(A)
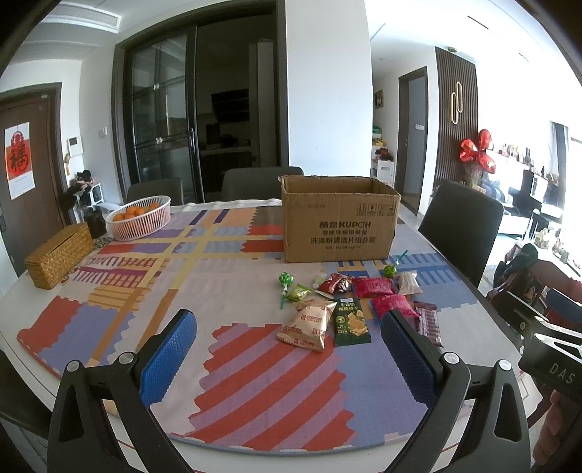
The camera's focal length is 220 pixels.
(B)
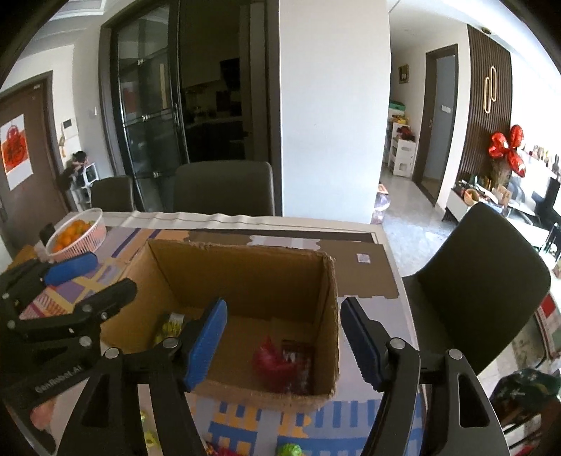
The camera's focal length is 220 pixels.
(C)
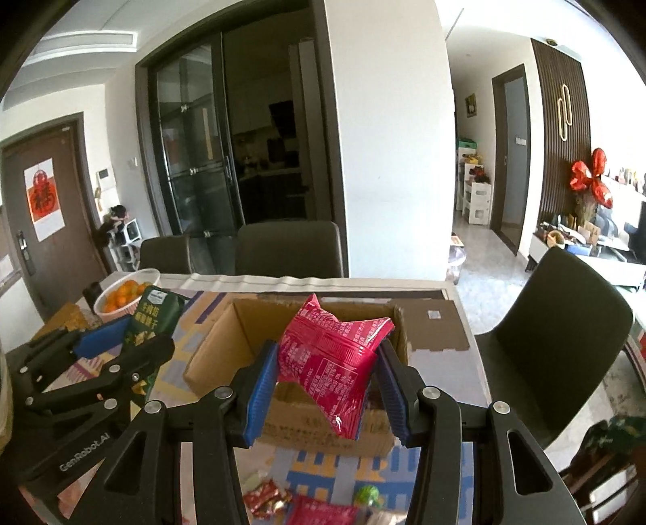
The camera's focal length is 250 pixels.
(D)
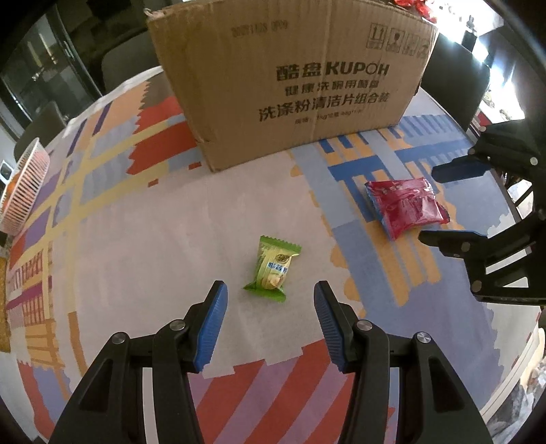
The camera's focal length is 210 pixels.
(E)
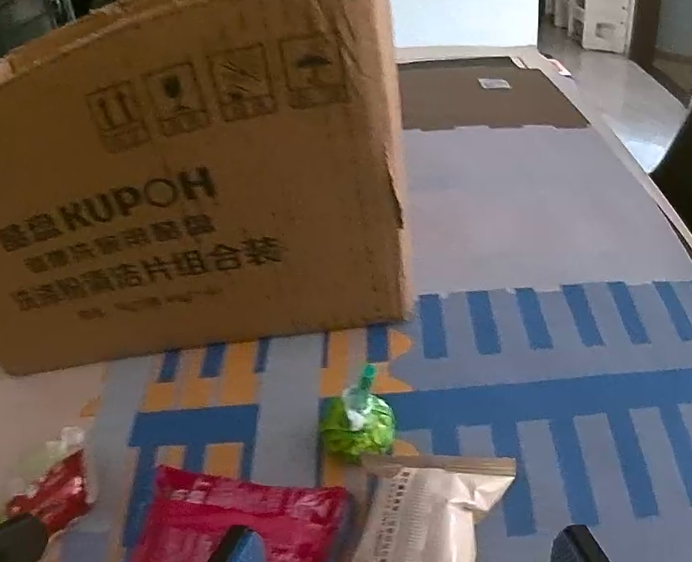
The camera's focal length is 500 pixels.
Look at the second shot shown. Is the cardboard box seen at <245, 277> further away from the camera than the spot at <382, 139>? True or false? false
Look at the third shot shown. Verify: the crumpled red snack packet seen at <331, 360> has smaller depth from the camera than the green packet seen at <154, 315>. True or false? true
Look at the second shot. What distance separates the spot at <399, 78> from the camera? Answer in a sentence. Seen from the camera, the spot at <399, 78> lies at a depth of 2667 millimetres.
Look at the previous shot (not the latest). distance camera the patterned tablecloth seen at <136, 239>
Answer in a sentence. Relative to the camera, the patterned tablecloth seen at <136, 239> sits at a depth of 170 millimetres.
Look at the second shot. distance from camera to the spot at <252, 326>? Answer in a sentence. From where the picture was taken, the spot at <252, 326> is about 304 millimetres away.
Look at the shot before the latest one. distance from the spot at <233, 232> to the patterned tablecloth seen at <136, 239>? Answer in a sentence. From the spot at <233, 232> to the patterned tablecloth seen at <136, 239> it is 98 millimetres.
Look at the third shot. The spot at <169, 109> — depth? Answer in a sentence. The range from the camera to the spot at <169, 109> is 1250 millimetres.
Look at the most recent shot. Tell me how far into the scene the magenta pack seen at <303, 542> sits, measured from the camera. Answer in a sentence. The z-distance from the camera to the magenta pack seen at <303, 542> is 140 millimetres.
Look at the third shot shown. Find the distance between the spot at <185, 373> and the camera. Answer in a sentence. The distance between the lens and the spot at <185, 373> is 222 millimetres.
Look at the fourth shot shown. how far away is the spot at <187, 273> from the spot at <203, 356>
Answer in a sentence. The segment joining the spot at <203, 356> and the spot at <187, 273> has a length of 97 millimetres.
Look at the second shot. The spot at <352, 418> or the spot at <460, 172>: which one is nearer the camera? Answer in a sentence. Of the spot at <352, 418> and the spot at <460, 172>, the camera is closer to the spot at <352, 418>.
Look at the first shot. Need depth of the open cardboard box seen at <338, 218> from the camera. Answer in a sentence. The camera sees the open cardboard box seen at <338, 218> at a depth of 406 millimetres.
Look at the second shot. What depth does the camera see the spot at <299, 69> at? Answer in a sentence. As far as I can tell, the spot at <299, 69> is 865 millimetres from the camera.
